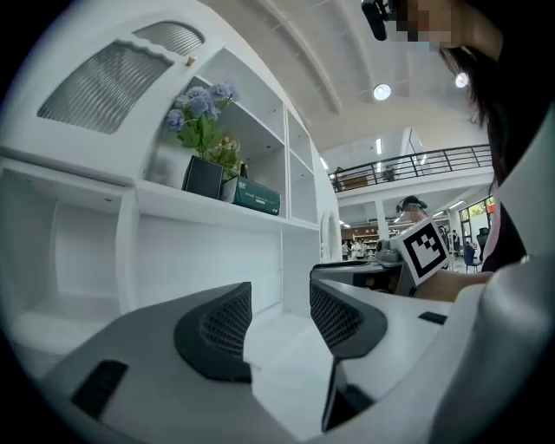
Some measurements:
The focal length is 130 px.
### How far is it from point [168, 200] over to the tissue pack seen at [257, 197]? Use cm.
20.3 centimeters

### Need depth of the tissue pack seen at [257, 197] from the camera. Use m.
0.336 meters

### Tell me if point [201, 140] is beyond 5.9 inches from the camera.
yes

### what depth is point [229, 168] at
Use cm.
42.0 centimeters

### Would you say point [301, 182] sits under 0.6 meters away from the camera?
no

